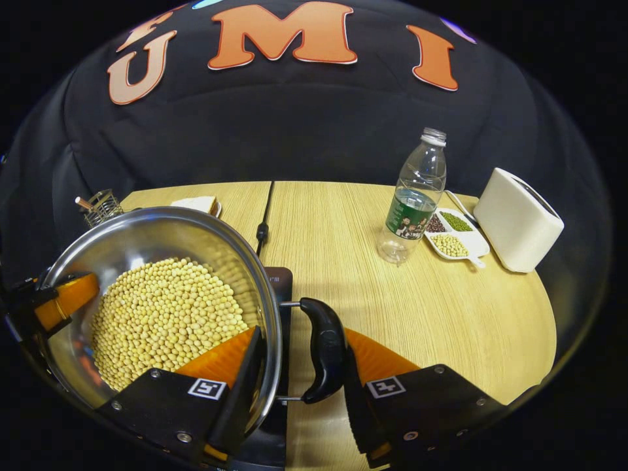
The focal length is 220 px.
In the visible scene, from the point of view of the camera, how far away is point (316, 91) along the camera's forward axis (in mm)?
383

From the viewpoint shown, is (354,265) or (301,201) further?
(301,201)

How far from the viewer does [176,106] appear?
35.3cm

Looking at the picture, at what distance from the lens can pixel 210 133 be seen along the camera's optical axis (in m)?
0.436

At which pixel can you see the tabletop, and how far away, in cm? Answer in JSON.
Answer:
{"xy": [430, 314], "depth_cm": 23.6}

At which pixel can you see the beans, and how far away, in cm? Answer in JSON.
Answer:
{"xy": [168, 317], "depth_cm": 15.2}

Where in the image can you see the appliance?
(519, 219)

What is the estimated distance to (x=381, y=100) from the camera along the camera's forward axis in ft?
1.309

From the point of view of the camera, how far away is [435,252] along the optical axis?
12.91 inches

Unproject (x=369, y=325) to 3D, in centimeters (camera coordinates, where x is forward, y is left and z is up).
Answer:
(22.9, -7.0, -12.3)

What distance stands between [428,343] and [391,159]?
510mm

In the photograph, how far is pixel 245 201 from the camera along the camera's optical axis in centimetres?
43.1

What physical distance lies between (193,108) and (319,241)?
19.20 inches

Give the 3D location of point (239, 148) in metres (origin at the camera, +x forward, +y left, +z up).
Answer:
(0.478, 0.187, 0.260)

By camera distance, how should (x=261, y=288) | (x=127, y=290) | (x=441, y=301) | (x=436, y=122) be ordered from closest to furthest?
(x=261, y=288) → (x=127, y=290) → (x=441, y=301) → (x=436, y=122)

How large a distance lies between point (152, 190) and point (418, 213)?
689 mm

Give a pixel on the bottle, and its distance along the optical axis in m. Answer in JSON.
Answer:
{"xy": [414, 199], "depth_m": 0.231}

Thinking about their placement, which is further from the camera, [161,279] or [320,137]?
[320,137]

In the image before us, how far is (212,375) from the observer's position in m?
0.068

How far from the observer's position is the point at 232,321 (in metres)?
0.163

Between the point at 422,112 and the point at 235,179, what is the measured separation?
1.867ft
